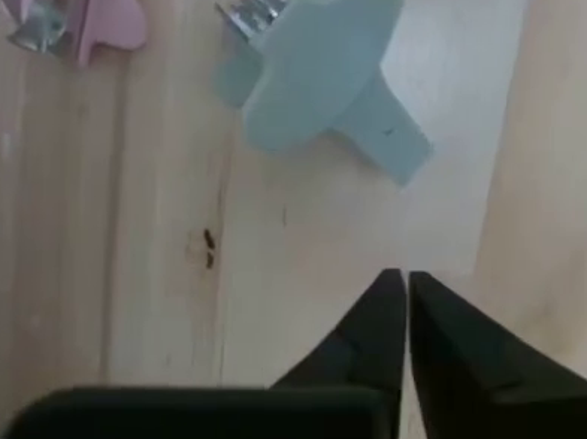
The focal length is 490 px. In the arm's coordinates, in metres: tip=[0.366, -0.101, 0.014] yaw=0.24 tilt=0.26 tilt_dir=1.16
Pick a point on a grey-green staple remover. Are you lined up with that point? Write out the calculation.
Grey-green staple remover: pixel (317, 61)
Where the gripper would land: (385, 262)
Offset right in the image ≈ -0.018 m
Offset up in the image ≈ 0.053 m
Image right, in the arm's axes = (cos(yaw), sin(yaw)) = (cos(0.24), sin(0.24)) = (0.971, 0.238)
Image up, in the arm's axes = (-sin(yaw), cos(yaw)) = (-0.238, 0.971)
Move = offset right × image right + offset up × image up = -0.018 × (0.971, 0.238) + 0.053 × (-0.238, 0.971) = (-0.030, 0.047) m
Target = tip + move = (0.366, -0.101) + (-0.030, 0.047) = (0.336, -0.054) m
Distance to move = √((-0.030)² + 0.047²) = 0.056 m
Lined up (within 0.02 m)? 0.056 ≥ 0.02, so no
